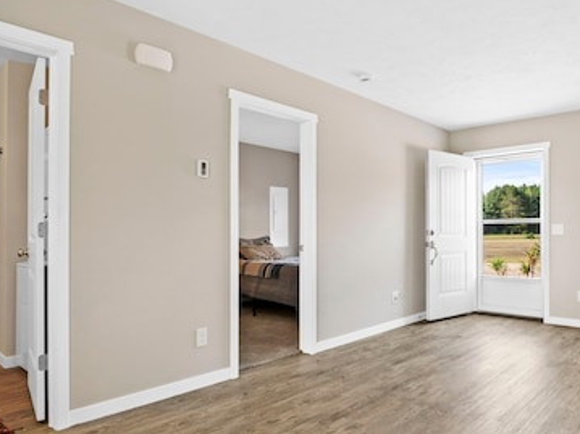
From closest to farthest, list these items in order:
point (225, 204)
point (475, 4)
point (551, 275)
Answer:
1. point (475, 4)
2. point (225, 204)
3. point (551, 275)

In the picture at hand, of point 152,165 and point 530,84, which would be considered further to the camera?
point 530,84

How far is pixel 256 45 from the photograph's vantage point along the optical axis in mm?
3509

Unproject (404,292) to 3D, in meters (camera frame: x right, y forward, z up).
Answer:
(1.40, 5.09, -0.92)

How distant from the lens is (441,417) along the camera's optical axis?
98.8 inches

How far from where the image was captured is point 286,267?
18.2 feet

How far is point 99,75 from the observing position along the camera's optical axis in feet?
9.38

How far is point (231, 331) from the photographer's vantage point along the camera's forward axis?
338cm

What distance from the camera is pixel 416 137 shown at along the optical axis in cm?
537

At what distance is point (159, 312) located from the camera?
302 centimetres

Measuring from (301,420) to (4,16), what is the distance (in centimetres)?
274

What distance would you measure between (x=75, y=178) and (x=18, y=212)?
1642mm

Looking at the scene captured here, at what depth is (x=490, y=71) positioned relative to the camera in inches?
149

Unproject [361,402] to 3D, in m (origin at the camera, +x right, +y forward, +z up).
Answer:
(0.48, 2.78, -1.22)

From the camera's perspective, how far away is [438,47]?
3374 mm

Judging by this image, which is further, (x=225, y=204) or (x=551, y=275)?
(x=551, y=275)

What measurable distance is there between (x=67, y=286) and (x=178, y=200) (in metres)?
0.86

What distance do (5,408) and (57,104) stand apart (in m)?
1.93

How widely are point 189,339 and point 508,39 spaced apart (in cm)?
320

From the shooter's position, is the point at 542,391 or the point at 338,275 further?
the point at 338,275

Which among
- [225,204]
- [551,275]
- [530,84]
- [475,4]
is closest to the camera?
[475,4]

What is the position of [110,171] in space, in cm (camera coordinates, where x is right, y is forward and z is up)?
(-108, 287, 27)

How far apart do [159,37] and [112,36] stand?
12.2 inches
